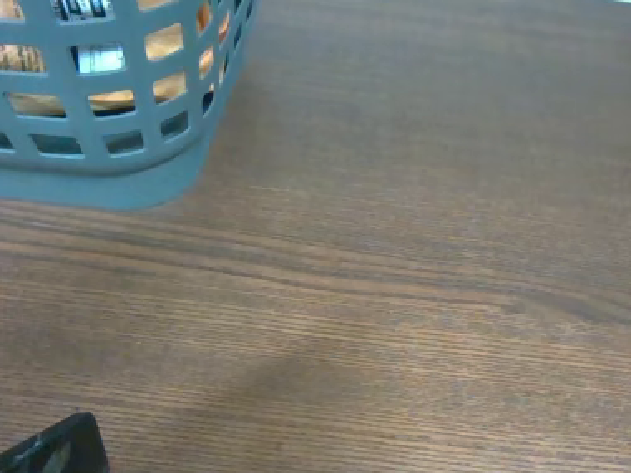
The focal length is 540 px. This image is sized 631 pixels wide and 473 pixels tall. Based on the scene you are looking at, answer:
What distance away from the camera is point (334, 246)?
293 millimetres

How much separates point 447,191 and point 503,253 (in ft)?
0.180

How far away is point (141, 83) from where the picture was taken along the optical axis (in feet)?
0.830

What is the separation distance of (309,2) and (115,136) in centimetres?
28.3

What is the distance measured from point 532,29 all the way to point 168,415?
0.446 meters

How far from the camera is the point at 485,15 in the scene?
490 millimetres

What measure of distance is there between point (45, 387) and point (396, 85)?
11.68 inches

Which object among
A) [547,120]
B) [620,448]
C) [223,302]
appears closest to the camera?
[620,448]

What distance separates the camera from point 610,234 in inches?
11.84

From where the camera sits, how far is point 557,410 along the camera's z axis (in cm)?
22.7

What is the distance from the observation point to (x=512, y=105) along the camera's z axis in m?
0.390

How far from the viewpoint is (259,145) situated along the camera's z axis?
13.82 inches

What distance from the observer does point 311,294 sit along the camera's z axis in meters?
0.271

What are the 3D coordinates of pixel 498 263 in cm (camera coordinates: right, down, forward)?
(10.1, 1.5, 28.5)

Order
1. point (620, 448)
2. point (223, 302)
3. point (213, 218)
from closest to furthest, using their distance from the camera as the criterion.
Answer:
point (620, 448) → point (223, 302) → point (213, 218)

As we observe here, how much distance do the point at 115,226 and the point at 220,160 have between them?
7.4 cm

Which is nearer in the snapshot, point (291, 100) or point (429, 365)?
point (429, 365)

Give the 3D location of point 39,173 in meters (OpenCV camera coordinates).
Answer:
(-0.140, -0.032, 0.299)

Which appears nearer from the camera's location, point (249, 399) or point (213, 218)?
point (249, 399)

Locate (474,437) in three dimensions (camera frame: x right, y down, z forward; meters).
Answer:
(0.067, 0.085, 0.220)

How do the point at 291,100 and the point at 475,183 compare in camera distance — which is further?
the point at 291,100

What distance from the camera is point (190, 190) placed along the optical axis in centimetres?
32.0

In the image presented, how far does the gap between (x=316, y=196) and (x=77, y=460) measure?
242mm
